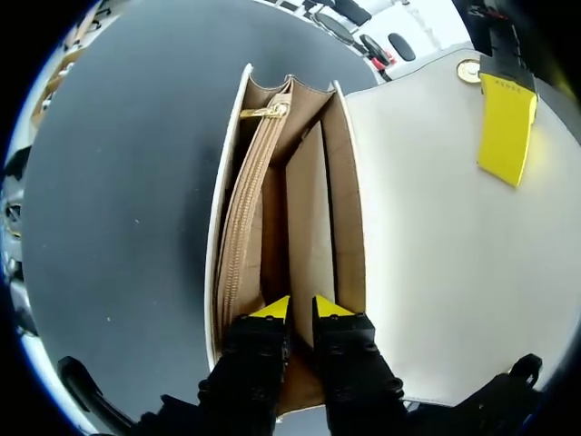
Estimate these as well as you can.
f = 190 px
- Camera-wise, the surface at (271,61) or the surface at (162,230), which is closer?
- the surface at (162,230)
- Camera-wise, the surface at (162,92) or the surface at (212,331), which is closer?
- the surface at (212,331)
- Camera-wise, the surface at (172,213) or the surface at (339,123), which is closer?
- the surface at (339,123)
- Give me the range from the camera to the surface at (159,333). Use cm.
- 12.4 cm
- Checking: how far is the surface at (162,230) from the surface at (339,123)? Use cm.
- 16.8 cm
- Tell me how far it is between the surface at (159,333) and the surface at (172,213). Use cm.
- 11.8 cm
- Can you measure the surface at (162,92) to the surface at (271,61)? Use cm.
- 17.9 cm
